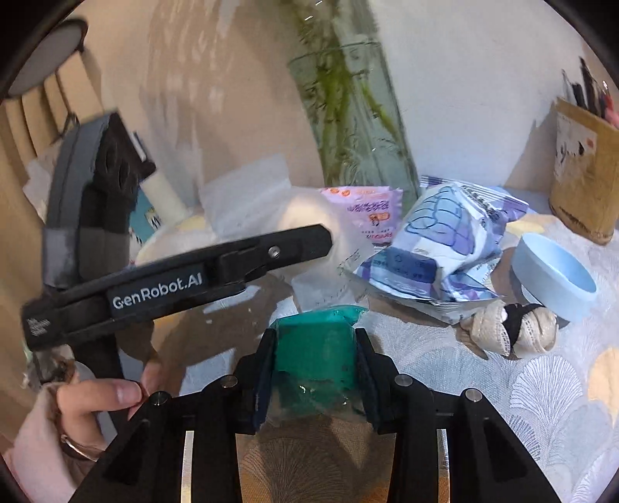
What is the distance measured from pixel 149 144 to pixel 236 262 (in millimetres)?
438

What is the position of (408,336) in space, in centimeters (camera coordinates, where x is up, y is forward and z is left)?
(-3.5, 12.4, -5.5)

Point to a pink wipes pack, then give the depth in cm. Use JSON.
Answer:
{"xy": [368, 209], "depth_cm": 16.1}

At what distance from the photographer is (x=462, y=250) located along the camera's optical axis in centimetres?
10.0

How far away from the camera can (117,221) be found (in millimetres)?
101

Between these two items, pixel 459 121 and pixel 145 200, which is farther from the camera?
pixel 145 200

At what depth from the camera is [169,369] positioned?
161 millimetres

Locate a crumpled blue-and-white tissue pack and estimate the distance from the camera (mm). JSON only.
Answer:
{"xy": [445, 240], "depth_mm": 105}

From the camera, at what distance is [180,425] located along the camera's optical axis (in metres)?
0.061

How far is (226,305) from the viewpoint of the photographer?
191mm

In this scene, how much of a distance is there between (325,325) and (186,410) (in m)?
0.070

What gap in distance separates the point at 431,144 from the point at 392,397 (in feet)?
0.804

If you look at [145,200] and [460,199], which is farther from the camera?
[145,200]

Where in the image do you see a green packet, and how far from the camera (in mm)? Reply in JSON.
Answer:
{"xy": [315, 348], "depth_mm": 103}

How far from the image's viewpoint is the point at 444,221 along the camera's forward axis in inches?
4.41

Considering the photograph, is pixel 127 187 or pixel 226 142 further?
pixel 226 142

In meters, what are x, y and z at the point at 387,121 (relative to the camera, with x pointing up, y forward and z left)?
(0.129, 0.163, -0.064)

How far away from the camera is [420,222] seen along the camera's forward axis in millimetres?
117

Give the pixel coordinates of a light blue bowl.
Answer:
[553,275]

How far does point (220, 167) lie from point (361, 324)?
32.1cm

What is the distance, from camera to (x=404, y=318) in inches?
5.21
